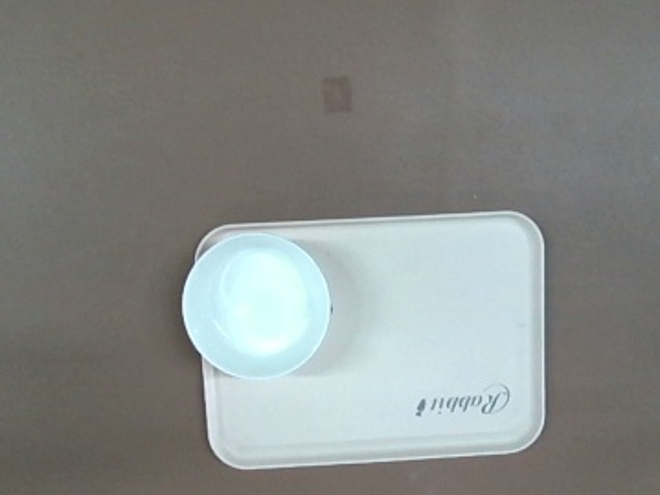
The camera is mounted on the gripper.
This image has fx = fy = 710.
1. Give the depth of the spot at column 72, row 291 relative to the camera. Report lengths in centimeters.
62.1 cm
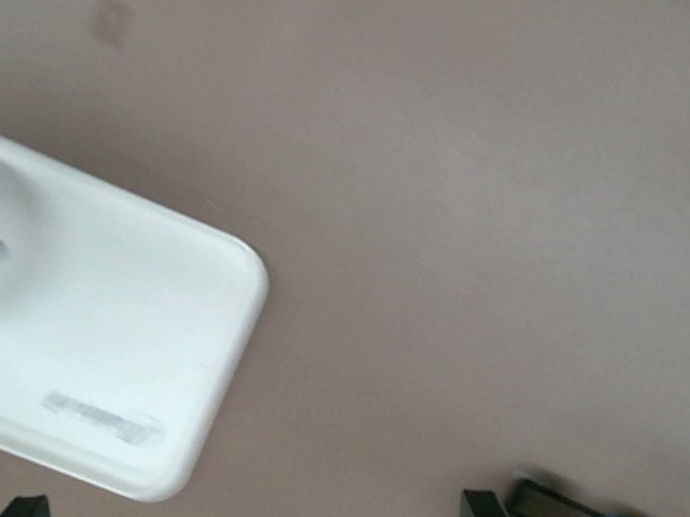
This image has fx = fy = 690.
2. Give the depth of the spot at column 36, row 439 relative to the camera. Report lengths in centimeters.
52.1 cm
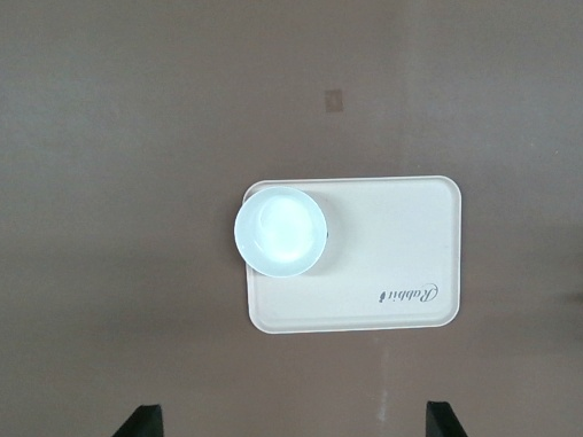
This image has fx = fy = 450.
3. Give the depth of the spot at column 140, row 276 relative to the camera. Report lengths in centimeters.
64.6 cm
